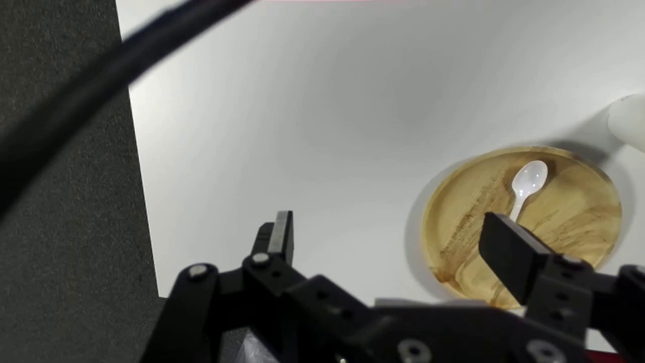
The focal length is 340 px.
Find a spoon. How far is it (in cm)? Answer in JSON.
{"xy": [530, 177], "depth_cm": 46.6}
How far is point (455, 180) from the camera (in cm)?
48.1
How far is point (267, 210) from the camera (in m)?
0.54
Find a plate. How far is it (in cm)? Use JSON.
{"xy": [569, 217], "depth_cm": 48.1}
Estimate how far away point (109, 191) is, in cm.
146.5
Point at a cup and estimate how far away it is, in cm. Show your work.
Position in the image: (630, 121)
Endpoints: (625, 96), (625, 143)
Size in the image = 143 − 96 = 47 px
Physical size ≈ 5.8 cm
Distance from the camera = focal length × physical size ÷ size in the image = 340 × 5.8 ÷ 47 = 42.0 cm
